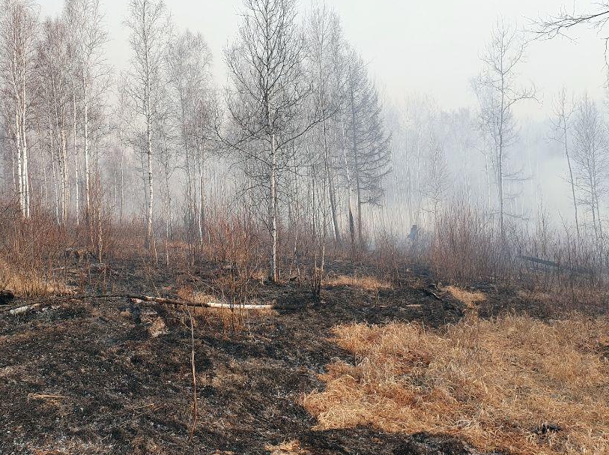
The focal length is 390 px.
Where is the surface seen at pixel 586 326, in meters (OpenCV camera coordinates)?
(5.05, 1.79, 7.42)

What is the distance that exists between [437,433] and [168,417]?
247 centimetres

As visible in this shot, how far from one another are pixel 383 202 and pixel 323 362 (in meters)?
32.5

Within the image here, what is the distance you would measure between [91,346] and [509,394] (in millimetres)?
4968

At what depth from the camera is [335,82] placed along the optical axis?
20833 mm

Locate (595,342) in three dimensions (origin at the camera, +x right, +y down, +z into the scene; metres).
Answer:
(4.67, 1.86, 6.66)

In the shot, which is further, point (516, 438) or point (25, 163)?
point (25, 163)

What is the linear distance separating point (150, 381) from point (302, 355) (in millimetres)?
2160

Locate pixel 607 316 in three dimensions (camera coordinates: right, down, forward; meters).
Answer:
(6.13, 1.82, 8.40)

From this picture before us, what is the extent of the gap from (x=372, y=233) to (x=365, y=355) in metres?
30.8

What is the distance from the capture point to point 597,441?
343cm

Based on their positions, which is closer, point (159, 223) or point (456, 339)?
point (456, 339)

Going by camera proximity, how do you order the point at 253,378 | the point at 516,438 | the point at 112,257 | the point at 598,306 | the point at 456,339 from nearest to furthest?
the point at 516,438 → the point at 253,378 → the point at 456,339 → the point at 598,306 → the point at 112,257

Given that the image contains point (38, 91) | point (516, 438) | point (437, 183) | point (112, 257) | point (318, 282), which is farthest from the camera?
point (437, 183)

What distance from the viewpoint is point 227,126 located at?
24243 mm

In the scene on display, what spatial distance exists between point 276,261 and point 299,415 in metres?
6.49

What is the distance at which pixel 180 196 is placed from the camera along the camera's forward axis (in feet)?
170

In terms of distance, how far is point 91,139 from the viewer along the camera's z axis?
68.2 feet

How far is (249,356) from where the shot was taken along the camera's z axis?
5.18 metres

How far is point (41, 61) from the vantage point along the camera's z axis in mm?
16743

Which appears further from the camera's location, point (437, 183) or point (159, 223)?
point (437, 183)

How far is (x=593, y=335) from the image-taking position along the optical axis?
703 cm

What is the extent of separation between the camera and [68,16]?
1562 centimetres
